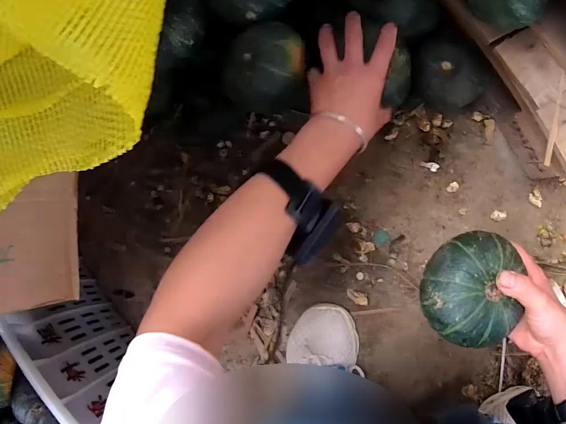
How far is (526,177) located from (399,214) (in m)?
0.208

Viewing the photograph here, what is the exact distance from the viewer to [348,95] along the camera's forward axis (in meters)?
0.329

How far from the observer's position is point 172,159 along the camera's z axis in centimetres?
53.9

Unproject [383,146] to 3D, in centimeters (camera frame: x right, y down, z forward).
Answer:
(14.1, -9.2, 47.6)

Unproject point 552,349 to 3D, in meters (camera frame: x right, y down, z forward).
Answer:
(0.252, 0.142, 0.249)

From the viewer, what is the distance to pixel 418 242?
1.560 ft

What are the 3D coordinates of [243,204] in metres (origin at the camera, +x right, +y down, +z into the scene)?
(-0.032, -0.006, 0.286)

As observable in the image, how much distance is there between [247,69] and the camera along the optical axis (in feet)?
1.188

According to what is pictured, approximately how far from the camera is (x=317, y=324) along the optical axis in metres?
0.475

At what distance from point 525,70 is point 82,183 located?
663 mm

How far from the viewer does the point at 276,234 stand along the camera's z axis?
29.8 cm

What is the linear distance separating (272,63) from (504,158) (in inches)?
14.10

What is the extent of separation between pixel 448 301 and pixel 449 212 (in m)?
0.227

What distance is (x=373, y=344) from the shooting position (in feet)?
1.625

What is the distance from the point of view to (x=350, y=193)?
0.491 meters

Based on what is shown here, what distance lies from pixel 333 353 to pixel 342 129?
309 mm

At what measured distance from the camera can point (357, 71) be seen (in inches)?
13.06

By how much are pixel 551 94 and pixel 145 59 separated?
16.30 inches
